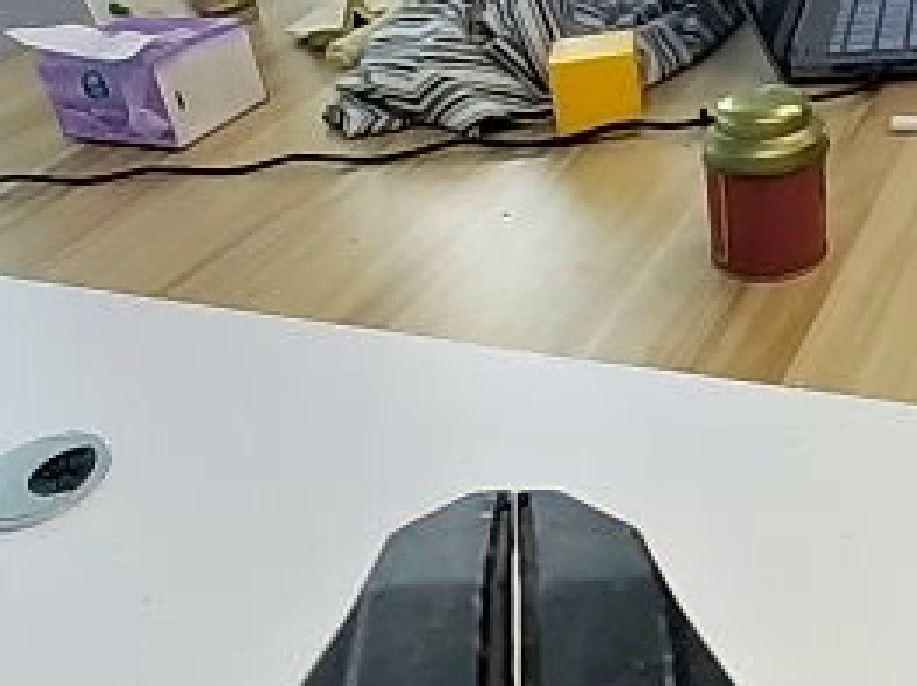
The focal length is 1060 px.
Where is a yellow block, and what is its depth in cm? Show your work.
Pixel: (596, 68)
Edge pixels: (551, 87), (641, 75)
Apparent span = √((641 - 551)² + (87 - 75)²) = 91 px
True span ≈ 5.3 cm
Distance = focal length · true span / apparent span = 1060 · 5.3 / 91 = 61.7 cm
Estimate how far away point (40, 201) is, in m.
0.72
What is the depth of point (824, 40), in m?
0.66
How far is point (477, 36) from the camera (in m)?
0.74
